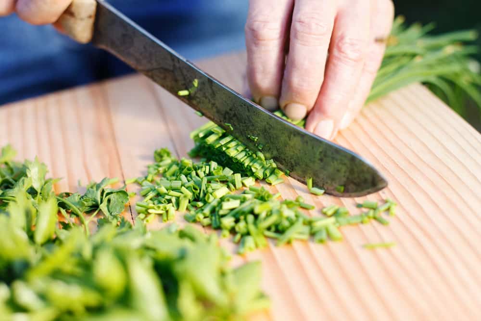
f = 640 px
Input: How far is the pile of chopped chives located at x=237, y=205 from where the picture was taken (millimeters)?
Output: 288 mm or so.
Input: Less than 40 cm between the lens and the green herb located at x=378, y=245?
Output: yes
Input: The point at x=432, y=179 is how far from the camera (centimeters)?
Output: Its depth is about 30.5 cm.
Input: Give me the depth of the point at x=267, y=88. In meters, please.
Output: Close to 0.327 m.
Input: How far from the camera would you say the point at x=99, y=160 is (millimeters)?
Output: Roughly 341 mm from the viewpoint.
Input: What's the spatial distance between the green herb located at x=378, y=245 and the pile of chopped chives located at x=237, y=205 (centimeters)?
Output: approx 6.4 cm
